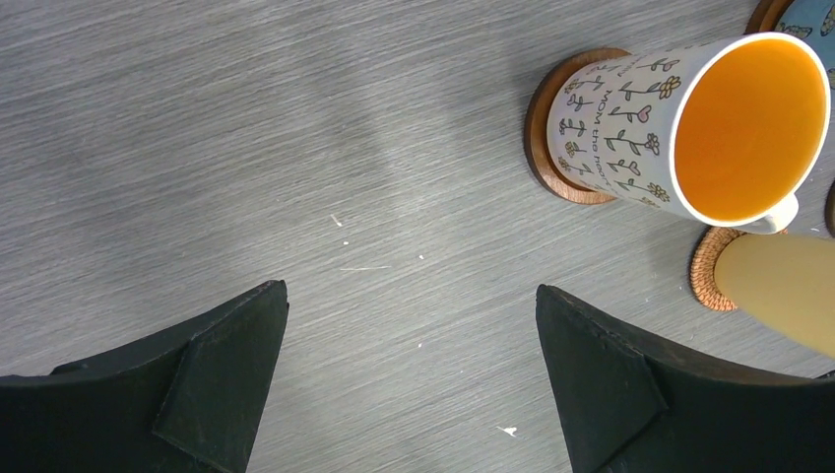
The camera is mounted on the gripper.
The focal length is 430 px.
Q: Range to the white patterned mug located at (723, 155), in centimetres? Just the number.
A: 24.0
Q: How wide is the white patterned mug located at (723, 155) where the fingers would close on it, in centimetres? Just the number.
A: 7.7
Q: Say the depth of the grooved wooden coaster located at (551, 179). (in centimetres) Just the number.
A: 30.8
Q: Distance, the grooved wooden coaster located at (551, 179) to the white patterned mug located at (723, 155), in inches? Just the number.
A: 4.0
